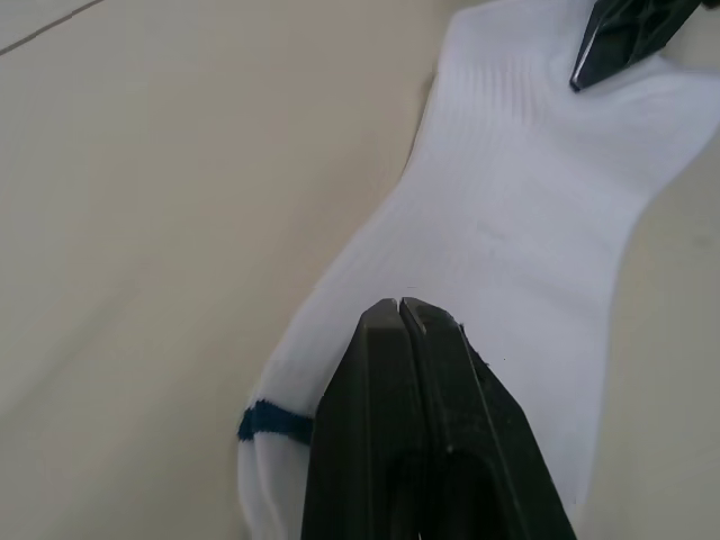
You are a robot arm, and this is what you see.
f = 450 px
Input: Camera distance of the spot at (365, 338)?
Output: roughly 7.1 cm
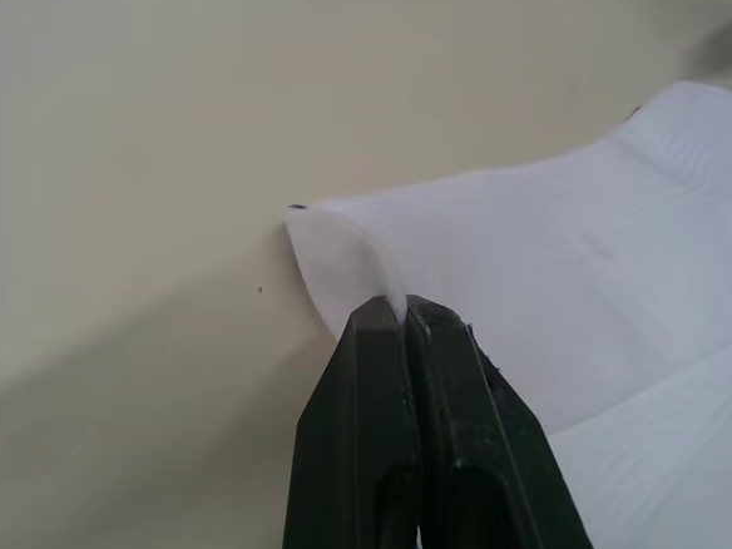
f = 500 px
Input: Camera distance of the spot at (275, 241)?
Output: roughly 13.1 cm
